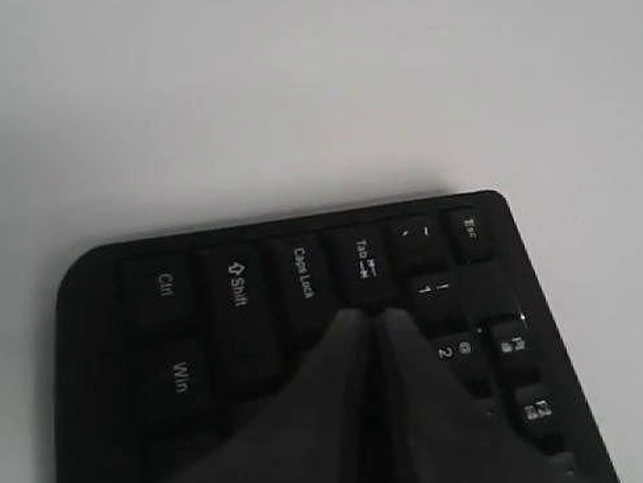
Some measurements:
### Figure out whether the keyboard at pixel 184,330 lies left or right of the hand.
left

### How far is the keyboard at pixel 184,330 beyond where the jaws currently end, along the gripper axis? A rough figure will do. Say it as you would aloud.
two inches

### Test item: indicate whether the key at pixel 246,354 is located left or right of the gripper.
left

